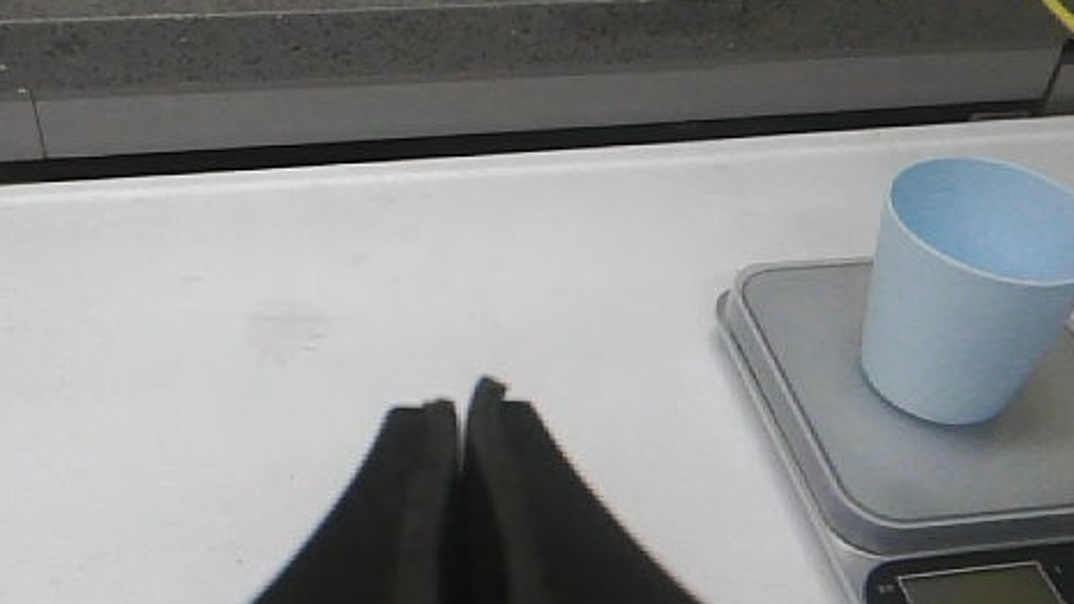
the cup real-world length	10.1 centimeters.
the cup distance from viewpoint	43.8 centimeters.
